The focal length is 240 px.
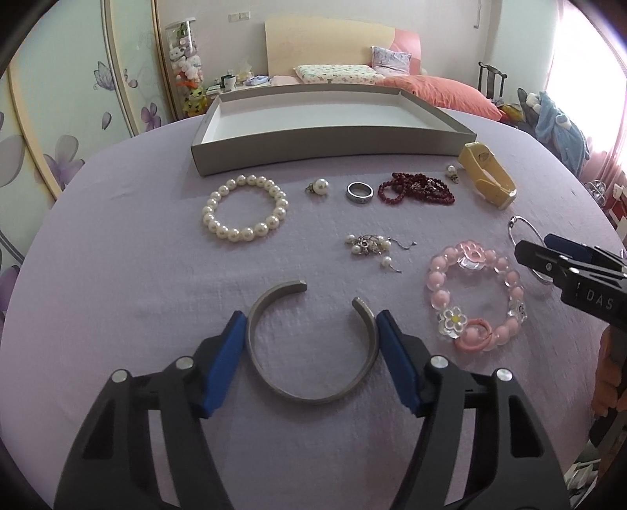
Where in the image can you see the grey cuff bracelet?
[309, 386]

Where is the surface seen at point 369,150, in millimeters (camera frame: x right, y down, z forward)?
(58, -108, 225)

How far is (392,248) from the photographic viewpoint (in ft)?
0.51

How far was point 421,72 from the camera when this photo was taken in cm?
173.6

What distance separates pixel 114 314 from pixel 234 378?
0.10 meters

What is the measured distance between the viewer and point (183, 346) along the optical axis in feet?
0.37

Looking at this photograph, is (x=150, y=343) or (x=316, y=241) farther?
(x=316, y=241)

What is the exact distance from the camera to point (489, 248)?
0.16 meters

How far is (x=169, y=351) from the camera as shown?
0.11m

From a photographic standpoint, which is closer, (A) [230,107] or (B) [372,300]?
(B) [372,300]

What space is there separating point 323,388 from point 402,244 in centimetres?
10.6

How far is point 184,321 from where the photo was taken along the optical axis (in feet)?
0.40

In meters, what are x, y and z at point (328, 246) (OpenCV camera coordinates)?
(0.010, -0.006, 0.157)

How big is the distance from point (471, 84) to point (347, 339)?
11.280 ft

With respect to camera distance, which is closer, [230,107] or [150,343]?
[150,343]

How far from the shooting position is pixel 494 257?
0.460 feet

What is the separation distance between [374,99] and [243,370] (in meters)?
0.44

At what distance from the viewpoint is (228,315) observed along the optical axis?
127mm
